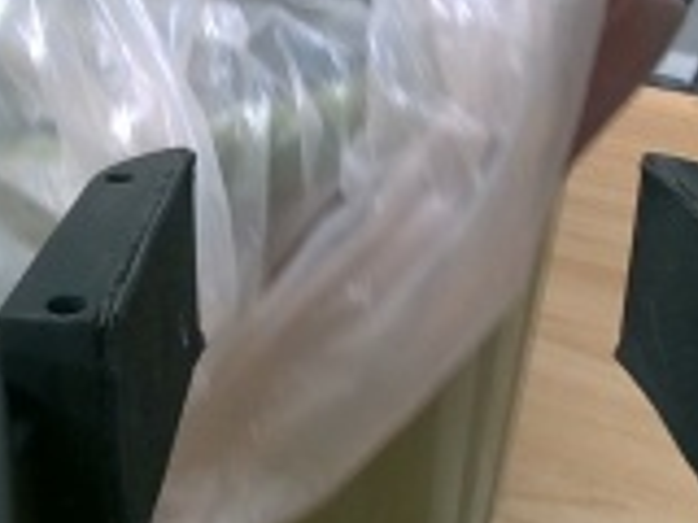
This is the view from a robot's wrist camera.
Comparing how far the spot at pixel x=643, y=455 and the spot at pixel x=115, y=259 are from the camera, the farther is the spot at pixel x=643, y=455.
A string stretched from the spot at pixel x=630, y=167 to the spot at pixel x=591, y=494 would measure 16.8 centimeters.
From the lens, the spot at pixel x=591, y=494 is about 30.5 centimeters away.
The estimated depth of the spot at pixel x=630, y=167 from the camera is 41.9 centimeters.
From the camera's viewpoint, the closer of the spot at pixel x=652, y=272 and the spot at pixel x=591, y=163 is the spot at pixel x=652, y=272.
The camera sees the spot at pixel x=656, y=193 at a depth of 9.7 centimeters.
